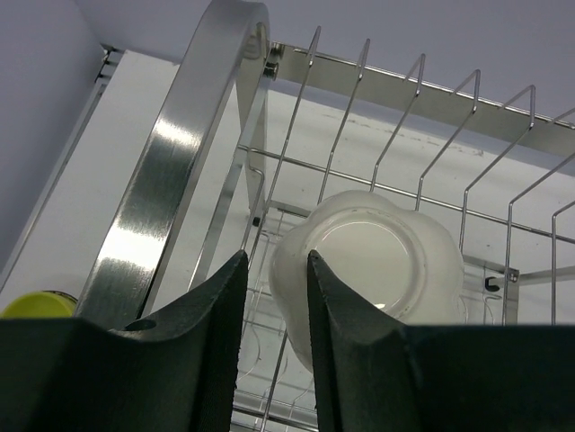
Q1. how far behind the bowl near (382, 256), depth-wise, is the point at (30, 94), in inches? Answer in JSON.
A1. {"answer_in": 13.0}

Q2. Find how much deeper the point at (114, 194) is than the point at (469, 393) in this image. (in inches) Answer in JSON.
A2. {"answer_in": 20.1}

Q3. Distance of the bowl near (382, 256) relative to the point at (114, 194), in inches? Answer in JSON.
A3. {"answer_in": 19.9}

Q4. please estimate depth for the point at (216, 20)
(in inches) Answer in JSON.
A4. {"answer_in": 5.5}

Q5. please estimate depth for the point at (486, 106)
(in inches) Answer in JSON.
A5. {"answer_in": 7.6}

Q6. Calculate the distance from the point at (81, 157) to the point at (216, 20). (in inches) Answer in JSON.
A6. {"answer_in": 20.5}

Q7. Give me the range from the camera to the point at (258, 106). (in inches) Answer in JSON.
A7. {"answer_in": 8.0}

